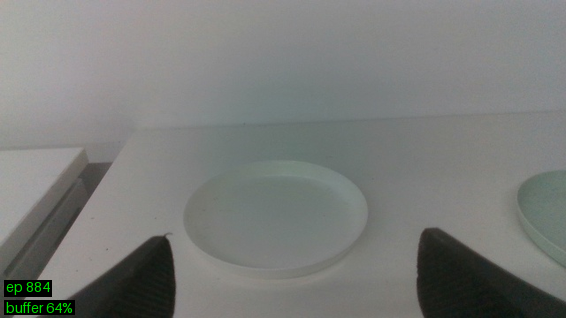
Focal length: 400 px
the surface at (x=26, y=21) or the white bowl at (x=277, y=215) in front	the white bowl at (x=277, y=215)
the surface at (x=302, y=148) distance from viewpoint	22.3 inches
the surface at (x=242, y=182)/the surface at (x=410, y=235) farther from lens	the surface at (x=242, y=182)
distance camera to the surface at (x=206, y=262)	14.5 inches
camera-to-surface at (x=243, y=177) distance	19.2 inches
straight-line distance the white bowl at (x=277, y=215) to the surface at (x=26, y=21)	17.5 inches
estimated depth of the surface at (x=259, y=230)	16.0 inches
